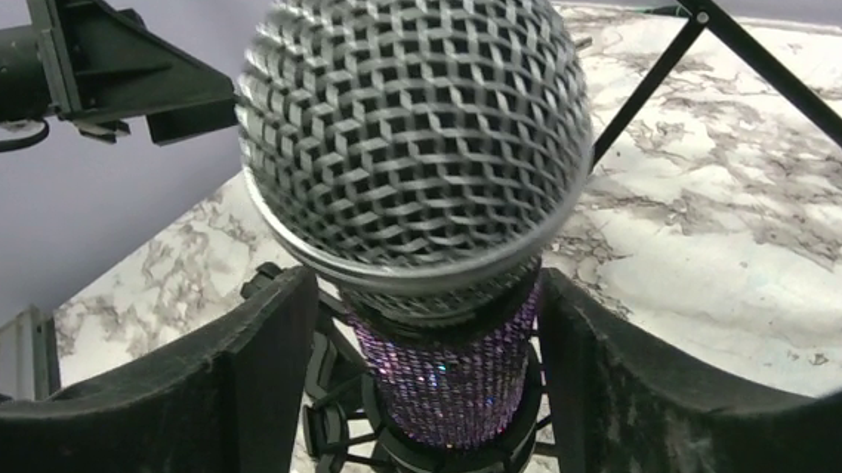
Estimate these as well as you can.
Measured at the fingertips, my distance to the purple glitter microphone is 3.1 inches.
